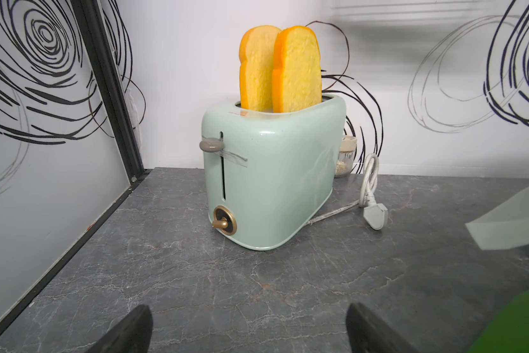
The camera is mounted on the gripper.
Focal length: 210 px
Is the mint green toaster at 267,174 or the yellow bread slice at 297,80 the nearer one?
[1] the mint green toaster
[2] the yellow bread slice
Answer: 1
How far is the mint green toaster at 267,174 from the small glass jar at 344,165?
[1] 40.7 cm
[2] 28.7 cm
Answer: 2
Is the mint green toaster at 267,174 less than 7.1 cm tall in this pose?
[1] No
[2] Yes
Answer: 1
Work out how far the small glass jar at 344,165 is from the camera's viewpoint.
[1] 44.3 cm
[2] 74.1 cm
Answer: 1
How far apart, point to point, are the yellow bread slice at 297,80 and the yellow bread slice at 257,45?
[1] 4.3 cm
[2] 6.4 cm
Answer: 2
